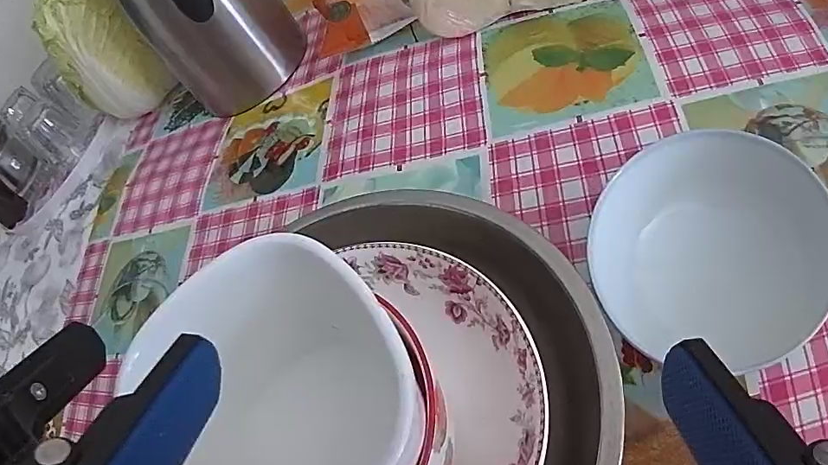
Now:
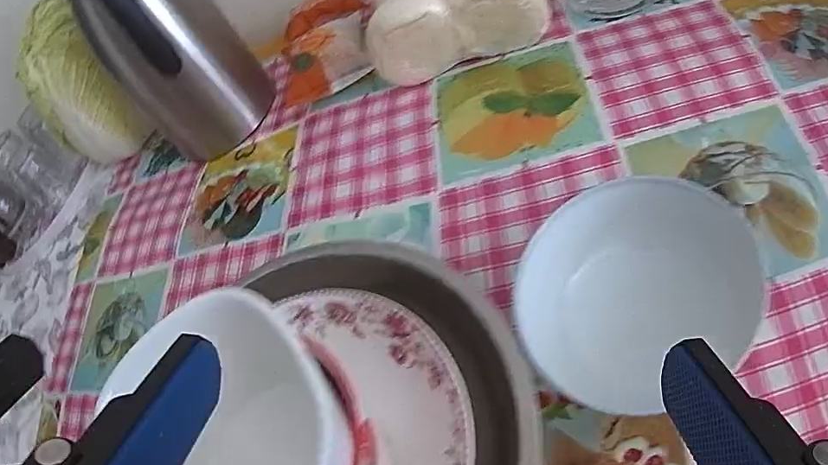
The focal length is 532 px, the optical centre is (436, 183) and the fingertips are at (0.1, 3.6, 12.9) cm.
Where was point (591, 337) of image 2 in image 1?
[664, 295]
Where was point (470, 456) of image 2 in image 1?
[544, 422]
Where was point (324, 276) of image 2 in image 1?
[373, 227]
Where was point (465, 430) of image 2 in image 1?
[537, 394]
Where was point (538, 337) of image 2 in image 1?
[612, 293]
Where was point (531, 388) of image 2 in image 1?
[612, 346]
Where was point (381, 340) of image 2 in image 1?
[438, 297]
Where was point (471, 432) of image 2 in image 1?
[545, 395]
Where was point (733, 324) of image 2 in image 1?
[810, 287]
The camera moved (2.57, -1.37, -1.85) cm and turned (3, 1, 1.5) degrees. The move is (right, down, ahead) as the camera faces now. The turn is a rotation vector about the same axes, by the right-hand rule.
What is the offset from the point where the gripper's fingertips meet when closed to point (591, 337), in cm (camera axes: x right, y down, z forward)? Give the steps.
Same point in image 1: (664, 295)
Lens distortion: too large to triangulate
Depth by eye: about 24.1 cm
Right of the camera: about 7.5 cm
Down from the camera: about 7.4 cm
From the fingertips = (right, down, depth) - fingertips = (7.5, 7.4, 24.1) - (0.1, 3.6, 12.9) = (7.4, 3.8, 11.2) cm
Would the fingertips close on that exact spot? no
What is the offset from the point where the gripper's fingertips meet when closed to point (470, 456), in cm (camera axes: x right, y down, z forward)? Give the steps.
Same point in image 1: (544, 422)
Lens distortion: too large to triangulate
Depth by eye: about 19.1 cm
Right of the camera: about 1.4 cm
Down from the camera: about 10.9 cm
From the fingertips = (right, down, depth) - fingertips = (1.4, 10.9, 19.1) - (0.1, 3.6, 12.9) = (1.3, 7.3, 6.2) cm
Would the fingertips close on that exact spot? no
